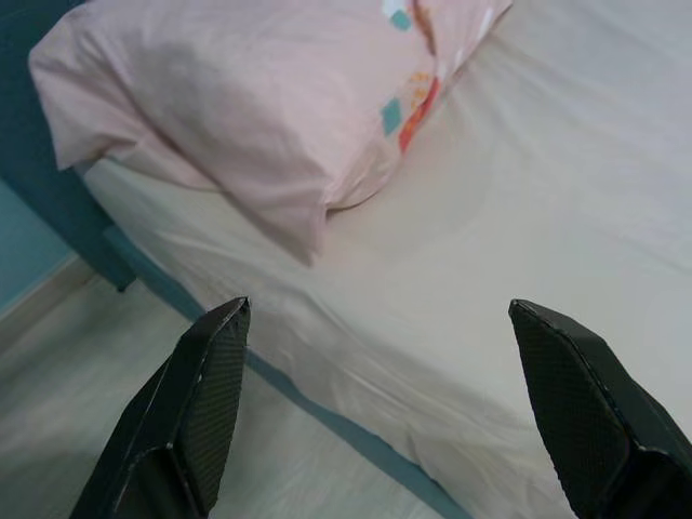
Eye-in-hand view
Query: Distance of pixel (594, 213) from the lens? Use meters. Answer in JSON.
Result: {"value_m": 0.385}
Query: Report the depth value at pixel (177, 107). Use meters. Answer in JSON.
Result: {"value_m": 0.384}
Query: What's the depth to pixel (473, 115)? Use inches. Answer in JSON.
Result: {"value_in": 18.0}
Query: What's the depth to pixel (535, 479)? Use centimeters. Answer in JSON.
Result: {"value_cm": 30.4}
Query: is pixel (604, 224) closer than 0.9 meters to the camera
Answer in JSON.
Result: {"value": true}
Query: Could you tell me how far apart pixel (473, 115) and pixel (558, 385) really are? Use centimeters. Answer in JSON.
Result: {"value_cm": 41.9}
